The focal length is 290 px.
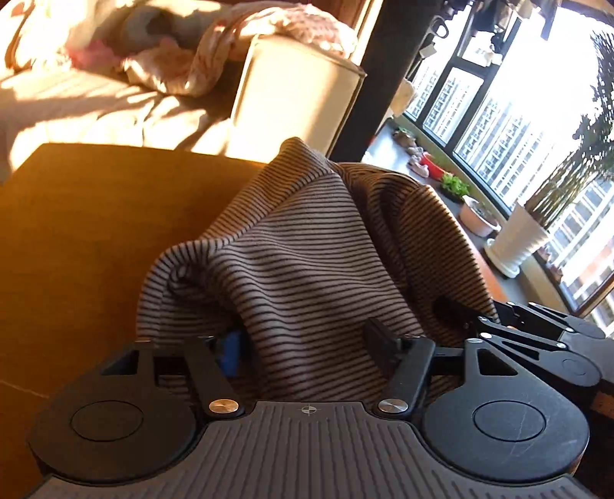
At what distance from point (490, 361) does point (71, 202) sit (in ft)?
0.957

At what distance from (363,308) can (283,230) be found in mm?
69

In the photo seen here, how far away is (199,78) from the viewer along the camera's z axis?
20.54 inches

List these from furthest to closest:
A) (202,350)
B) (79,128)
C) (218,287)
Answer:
(79,128)
(218,287)
(202,350)

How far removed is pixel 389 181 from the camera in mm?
211

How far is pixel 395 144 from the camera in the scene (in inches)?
105.15

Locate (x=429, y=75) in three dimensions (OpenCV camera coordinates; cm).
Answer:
(150.8, -218.5, 278.4)

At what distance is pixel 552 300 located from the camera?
53.31 inches

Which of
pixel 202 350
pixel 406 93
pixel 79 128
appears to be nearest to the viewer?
pixel 202 350

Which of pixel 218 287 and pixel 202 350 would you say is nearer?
pixel 202 350

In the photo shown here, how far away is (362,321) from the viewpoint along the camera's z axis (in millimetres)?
156

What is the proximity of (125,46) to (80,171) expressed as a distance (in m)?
0.901

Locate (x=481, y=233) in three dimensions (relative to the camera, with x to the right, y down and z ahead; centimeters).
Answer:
(124.6, -15.1, 177.9)

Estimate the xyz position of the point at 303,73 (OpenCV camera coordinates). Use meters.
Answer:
(-0.006, -0.358, 0.488)

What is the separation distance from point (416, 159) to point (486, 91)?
1.073m

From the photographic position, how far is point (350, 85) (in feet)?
1.694

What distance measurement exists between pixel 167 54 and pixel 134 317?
80.1 centimetres

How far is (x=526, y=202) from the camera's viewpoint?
4.519 feet

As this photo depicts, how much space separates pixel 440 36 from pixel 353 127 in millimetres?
855

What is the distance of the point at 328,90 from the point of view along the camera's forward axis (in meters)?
0.521

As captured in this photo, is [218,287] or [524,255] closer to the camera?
[218,287]

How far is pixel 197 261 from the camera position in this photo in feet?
0.464

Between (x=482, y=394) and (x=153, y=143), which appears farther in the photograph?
(x=153, y=143)
